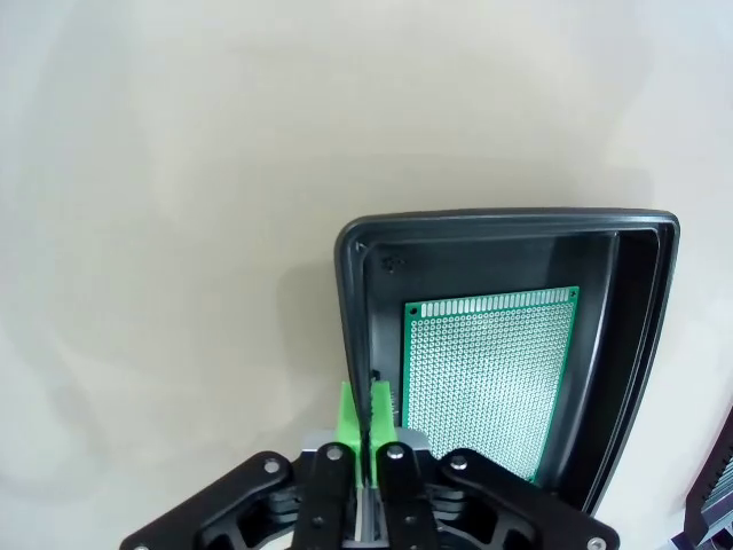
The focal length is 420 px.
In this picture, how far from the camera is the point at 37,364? roughly 0.140 m
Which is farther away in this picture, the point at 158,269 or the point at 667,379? the point at 667,379
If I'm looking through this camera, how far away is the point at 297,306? roughly 0.150 m
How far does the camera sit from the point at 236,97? roughly 0.122 m
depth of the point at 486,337 roughly 0.164 m
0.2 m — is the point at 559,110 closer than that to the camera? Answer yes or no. yes
